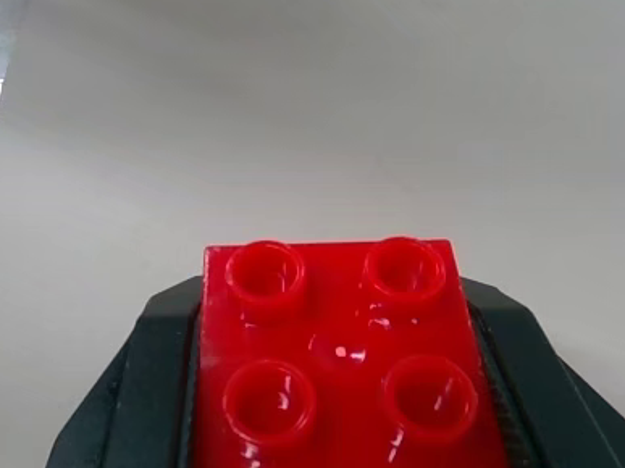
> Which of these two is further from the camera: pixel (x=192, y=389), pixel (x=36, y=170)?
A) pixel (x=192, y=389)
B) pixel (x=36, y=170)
B)
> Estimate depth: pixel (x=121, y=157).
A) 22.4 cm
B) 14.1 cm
B)
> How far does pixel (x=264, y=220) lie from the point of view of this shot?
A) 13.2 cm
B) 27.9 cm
A)
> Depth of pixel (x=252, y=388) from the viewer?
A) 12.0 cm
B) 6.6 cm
B)
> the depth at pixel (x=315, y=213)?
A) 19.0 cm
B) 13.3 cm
B)
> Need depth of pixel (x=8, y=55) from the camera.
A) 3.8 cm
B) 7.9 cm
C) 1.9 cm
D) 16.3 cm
D)
